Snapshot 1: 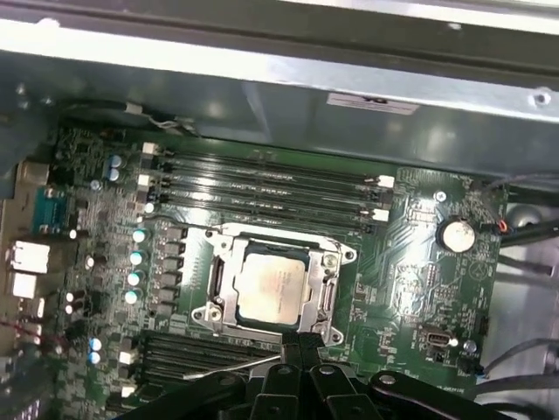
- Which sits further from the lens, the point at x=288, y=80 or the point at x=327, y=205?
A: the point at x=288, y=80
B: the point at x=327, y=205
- B
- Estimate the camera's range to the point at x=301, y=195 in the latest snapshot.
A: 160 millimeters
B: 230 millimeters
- B
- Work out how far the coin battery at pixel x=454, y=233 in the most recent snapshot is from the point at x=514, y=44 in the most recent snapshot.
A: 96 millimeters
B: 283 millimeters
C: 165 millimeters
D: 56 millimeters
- C
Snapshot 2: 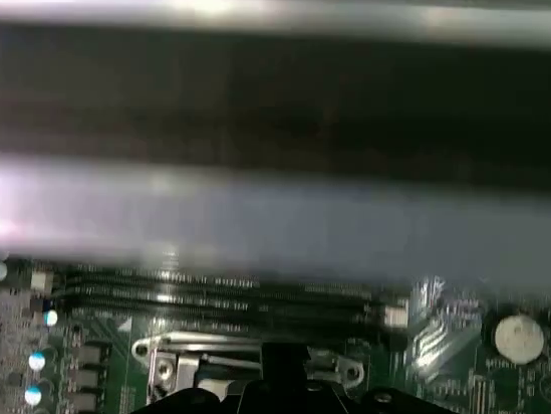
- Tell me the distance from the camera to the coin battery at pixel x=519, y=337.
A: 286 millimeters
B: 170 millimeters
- B
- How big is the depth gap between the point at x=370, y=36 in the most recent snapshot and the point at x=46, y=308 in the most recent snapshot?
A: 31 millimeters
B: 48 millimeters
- B
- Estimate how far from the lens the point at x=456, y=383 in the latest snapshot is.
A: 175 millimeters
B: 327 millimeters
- A
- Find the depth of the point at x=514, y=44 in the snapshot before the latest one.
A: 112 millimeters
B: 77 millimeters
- B
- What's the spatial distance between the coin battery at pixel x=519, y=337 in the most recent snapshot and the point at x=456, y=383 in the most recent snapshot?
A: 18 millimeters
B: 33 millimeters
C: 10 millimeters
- B
